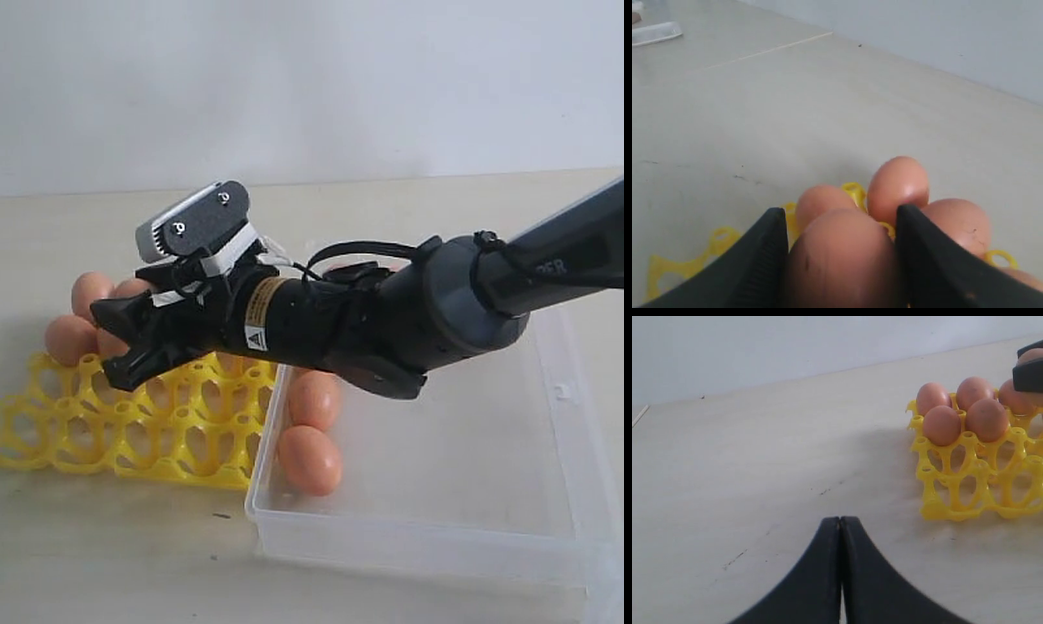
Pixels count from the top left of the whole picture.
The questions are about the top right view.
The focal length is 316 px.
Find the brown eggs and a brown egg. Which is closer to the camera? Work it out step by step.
Brown eggs: at (897, 183), depth: about 21.5 cm
Brown egg: at (840, 263), depth: about 9.0 cm
Depths: 9.0 < 21.5
Closer to the camera: brown egg
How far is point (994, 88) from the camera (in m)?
0.43
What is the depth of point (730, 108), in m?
0.46
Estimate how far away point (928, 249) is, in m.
0.09
